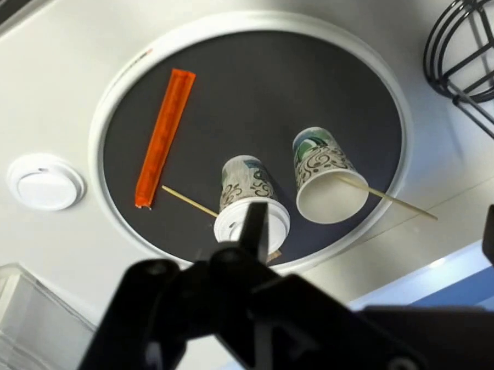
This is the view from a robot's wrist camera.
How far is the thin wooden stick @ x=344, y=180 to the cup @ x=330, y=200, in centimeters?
Around 3.3 cm

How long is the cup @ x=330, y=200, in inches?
Around 4.9 in

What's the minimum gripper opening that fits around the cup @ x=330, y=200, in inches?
Around 3.0 in

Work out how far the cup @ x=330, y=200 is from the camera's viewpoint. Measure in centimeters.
Around 49.7 cm

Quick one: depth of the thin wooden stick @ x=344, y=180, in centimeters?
Around 48.4 cm

